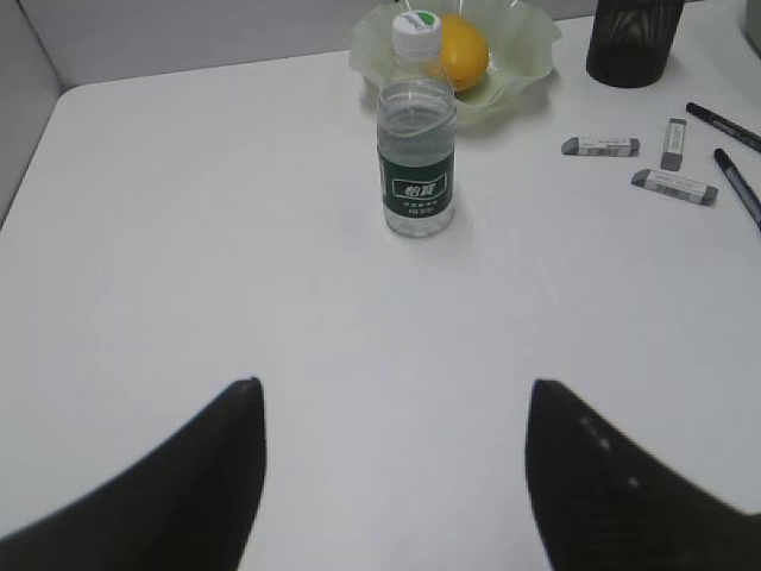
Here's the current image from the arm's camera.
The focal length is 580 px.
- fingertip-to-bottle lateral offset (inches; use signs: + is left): -0.8
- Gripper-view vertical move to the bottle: up
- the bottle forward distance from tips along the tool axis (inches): 12.4
